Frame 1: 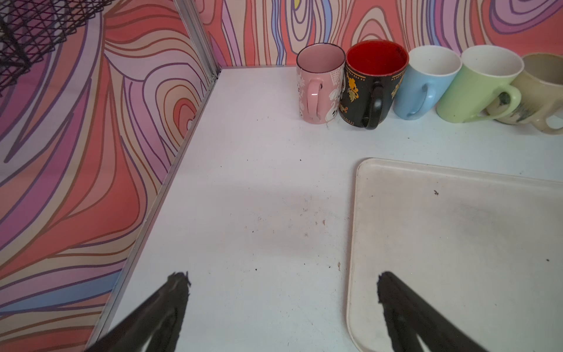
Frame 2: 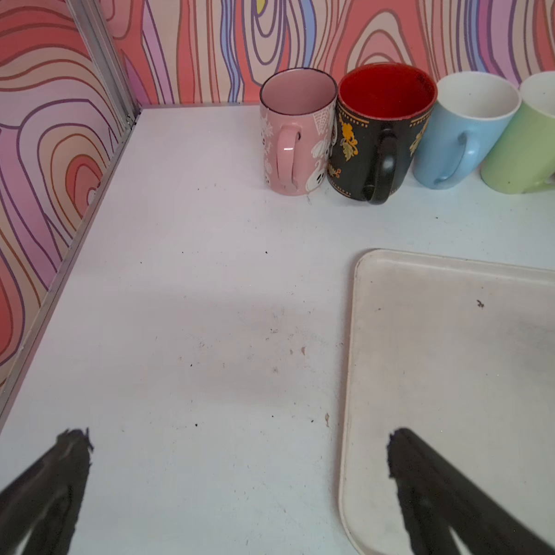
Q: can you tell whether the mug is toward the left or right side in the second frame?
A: Right.
